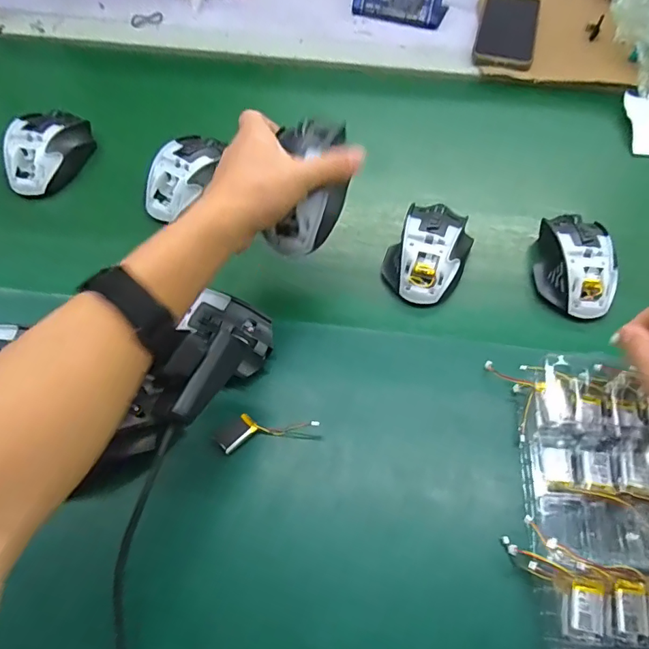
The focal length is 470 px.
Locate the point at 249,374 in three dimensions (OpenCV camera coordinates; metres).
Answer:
(-0.062, 0.045, 0.398)

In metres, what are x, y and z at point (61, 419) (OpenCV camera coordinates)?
(-0.137, 0.052, 0.250)

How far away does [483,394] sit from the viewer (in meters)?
0.39

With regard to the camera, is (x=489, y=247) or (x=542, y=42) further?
(x=542, y=42)

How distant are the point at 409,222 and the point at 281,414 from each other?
218 mm

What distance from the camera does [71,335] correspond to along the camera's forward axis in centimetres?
26.2

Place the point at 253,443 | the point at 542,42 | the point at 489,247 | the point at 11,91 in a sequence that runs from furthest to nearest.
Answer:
the point at 11,91 > the point at 542,42 > the point at 489,247 > the point at 253,443

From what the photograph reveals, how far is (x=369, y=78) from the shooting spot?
646 mm

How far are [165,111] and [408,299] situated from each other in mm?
460

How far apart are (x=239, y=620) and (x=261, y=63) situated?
24.73 inches

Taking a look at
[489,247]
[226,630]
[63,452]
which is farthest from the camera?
[489,247]

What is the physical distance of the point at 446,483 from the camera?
0.34 m

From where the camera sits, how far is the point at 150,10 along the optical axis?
73.5 centimetres

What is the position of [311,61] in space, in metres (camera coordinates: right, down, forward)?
(-0.013, -0.327, 0.651)

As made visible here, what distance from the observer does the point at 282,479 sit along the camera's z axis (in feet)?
1.18

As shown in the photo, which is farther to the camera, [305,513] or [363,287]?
[363,287]

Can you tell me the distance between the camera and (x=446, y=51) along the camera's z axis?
66.6cm

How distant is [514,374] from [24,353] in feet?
1.11

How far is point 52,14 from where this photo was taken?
0.75 metres

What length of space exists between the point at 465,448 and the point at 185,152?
412 millimetres

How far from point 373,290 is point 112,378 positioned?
26.7 centimetres

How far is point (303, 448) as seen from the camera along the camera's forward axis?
37.1cm

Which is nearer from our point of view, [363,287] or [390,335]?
[390,335]
